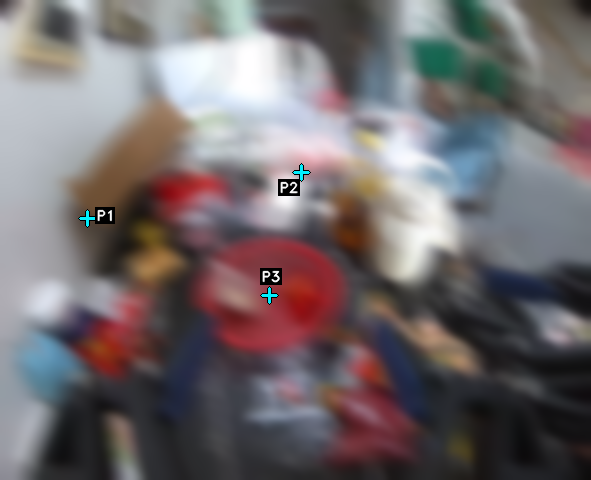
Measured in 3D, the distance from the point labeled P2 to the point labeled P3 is thirty-one centimetres.
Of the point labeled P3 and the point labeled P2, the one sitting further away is the point labeled P2.
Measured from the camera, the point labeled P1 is forty-one centimetres away.
